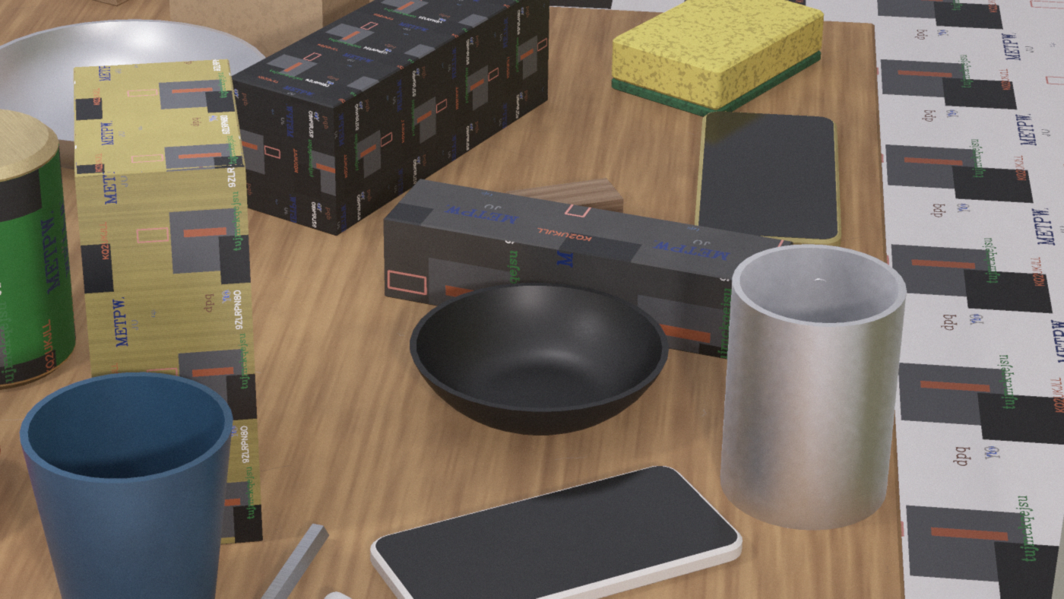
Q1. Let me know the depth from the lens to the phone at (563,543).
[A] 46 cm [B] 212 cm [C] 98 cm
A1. C

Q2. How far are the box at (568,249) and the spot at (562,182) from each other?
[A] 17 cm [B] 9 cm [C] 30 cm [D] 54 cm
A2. A

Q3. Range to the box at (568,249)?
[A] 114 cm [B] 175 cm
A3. A

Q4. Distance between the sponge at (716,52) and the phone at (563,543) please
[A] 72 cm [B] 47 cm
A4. B

